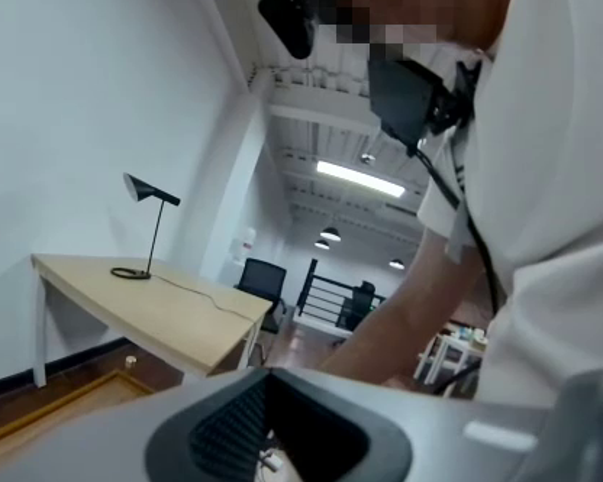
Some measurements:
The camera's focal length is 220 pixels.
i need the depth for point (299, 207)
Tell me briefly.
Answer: Point (299, 207) appears at a camera distance of 17.4 feet.
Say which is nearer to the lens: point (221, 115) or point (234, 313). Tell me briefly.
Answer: Of point (221, 115) and point (234, 313), nearest the camera position is point (234, 313).
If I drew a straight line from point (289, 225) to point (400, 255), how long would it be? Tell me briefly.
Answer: Measured point to point, point (289, 225) and point (400, 255) are 9.1 feet apart.
